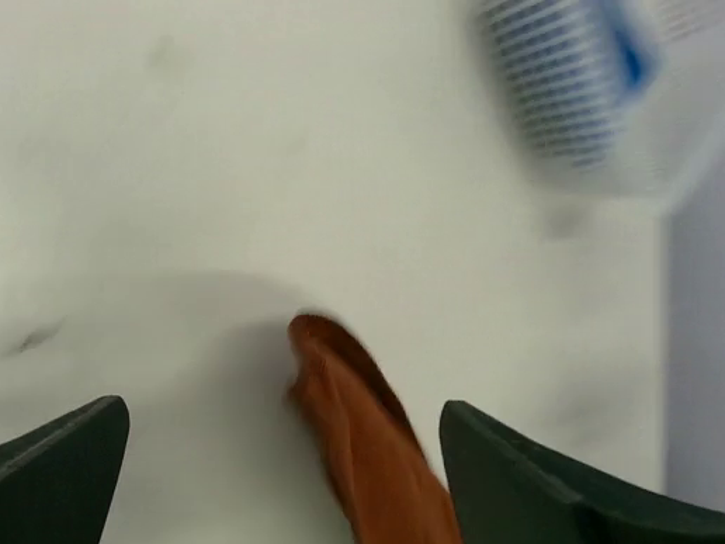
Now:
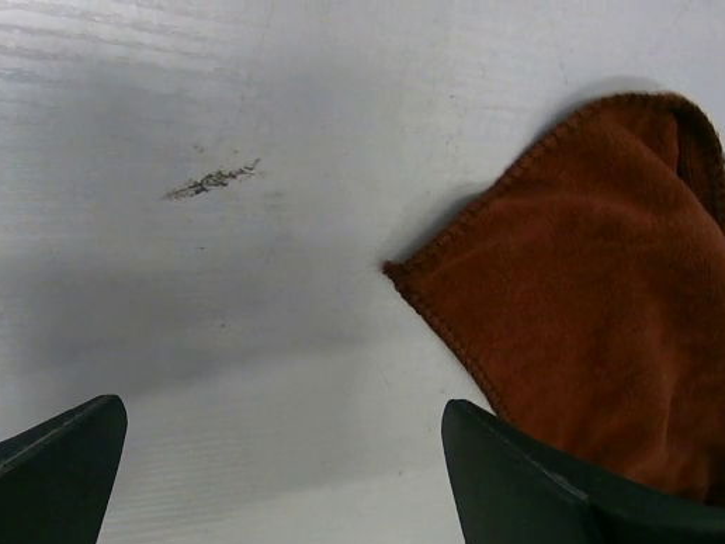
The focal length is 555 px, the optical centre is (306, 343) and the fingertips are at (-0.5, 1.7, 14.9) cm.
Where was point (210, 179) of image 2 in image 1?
[30, 337]
